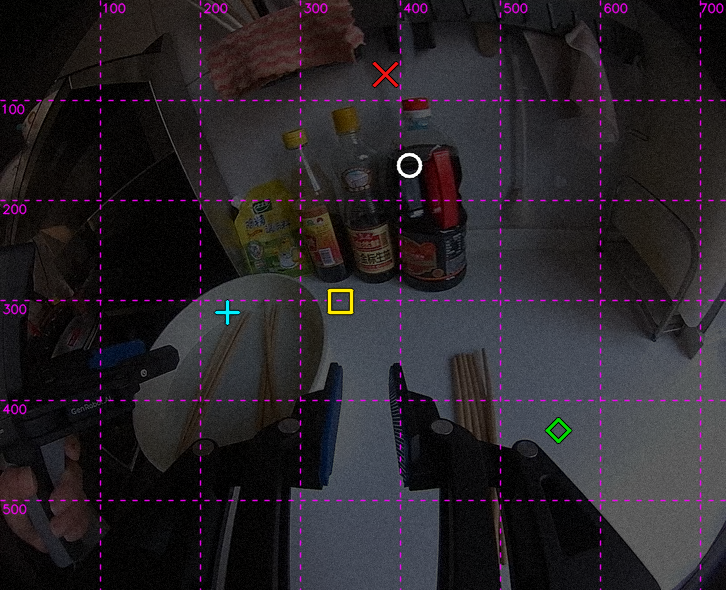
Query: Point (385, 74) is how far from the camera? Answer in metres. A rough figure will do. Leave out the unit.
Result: 0.28
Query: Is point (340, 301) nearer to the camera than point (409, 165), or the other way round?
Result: point (409, 165)
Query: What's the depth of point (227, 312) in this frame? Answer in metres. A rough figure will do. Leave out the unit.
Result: 0.41
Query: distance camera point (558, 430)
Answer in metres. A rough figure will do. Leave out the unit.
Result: 0.22
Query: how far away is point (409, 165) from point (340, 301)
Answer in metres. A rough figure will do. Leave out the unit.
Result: 0.22
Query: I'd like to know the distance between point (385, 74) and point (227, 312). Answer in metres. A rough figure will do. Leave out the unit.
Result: 0.42
